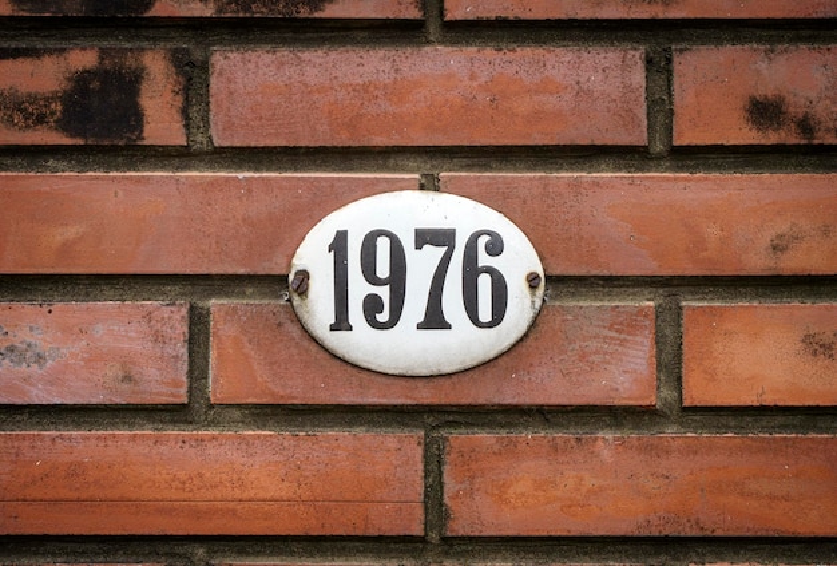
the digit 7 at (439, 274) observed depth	58 centimeters.
